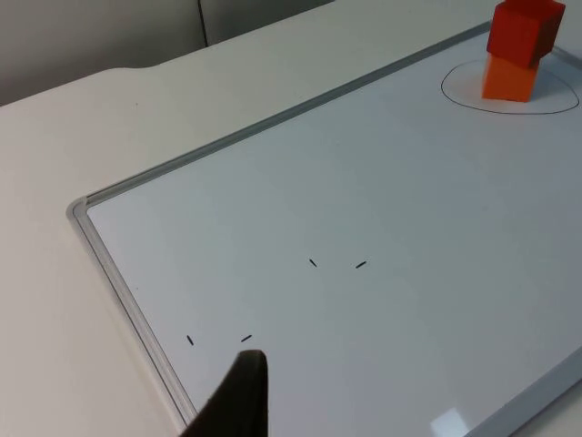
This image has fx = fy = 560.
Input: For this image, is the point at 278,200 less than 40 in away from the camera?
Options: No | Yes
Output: Yes
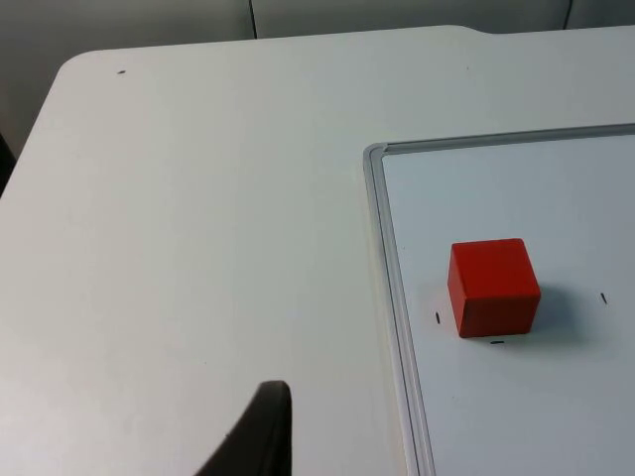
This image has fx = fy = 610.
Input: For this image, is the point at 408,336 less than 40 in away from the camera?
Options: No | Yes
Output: Yes
